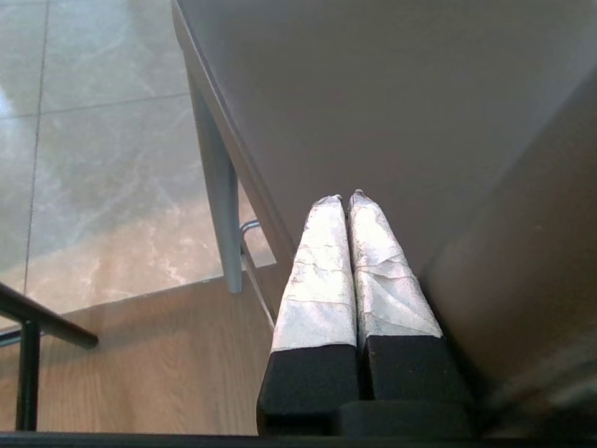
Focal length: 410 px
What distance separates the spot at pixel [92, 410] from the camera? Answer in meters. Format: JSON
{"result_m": 0.698}

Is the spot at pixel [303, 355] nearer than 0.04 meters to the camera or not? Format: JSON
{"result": false}

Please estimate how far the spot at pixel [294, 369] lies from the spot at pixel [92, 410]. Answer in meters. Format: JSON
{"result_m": 0.778}

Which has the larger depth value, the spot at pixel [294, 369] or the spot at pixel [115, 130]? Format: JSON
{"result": "spot at pixel [115, 130]"}

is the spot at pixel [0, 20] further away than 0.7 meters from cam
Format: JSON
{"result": true}

